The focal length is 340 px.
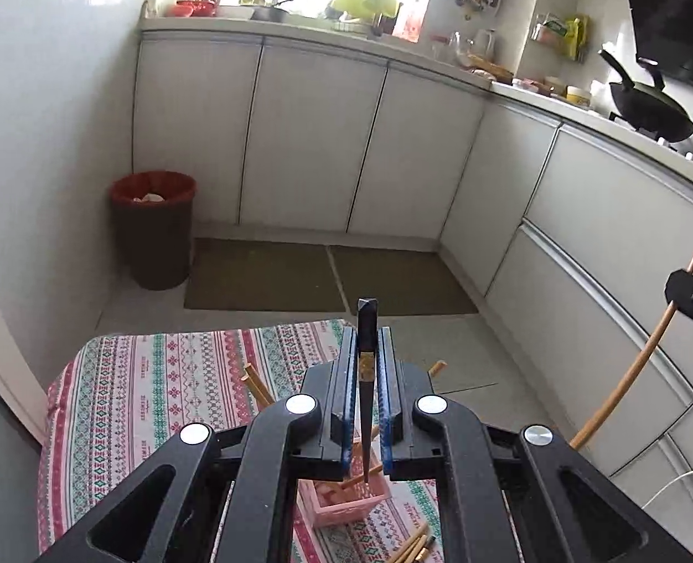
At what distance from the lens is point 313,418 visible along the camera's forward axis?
0.079m

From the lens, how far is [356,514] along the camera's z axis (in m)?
0.305

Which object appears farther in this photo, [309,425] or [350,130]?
[350,130]

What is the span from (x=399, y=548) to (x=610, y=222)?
0.771 metres

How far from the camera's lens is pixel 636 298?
541 mm

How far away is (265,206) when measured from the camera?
1135 mm

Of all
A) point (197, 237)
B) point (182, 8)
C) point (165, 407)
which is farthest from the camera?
point (197, 237)

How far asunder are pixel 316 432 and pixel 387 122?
1.106m

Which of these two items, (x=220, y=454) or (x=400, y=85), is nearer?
(x=220, y=454)

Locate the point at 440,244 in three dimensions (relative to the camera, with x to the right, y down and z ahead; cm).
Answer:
(39.2, -15.0, 137.7)

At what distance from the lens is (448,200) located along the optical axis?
1.262 metres

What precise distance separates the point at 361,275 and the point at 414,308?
22.5 centimetres

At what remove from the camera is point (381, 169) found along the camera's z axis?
1129mm

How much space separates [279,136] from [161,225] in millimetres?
456

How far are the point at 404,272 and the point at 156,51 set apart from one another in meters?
1.157

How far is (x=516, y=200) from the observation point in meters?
0.928

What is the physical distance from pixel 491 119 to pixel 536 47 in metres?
0.588

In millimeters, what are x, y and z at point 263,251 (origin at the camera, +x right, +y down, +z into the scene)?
(-300, -107, 1201)

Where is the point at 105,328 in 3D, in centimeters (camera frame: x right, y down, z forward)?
(-65.8, 13.9, 75.5)

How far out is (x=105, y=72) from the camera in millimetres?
559

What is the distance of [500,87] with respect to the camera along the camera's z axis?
3.031 feet

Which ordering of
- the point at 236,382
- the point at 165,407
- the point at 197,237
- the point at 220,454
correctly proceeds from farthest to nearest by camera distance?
1. the point at 197,237
2. the point at 236,382
3. the point at 165,407
4. the point at 220,454

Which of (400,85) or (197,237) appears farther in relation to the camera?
(197,237)
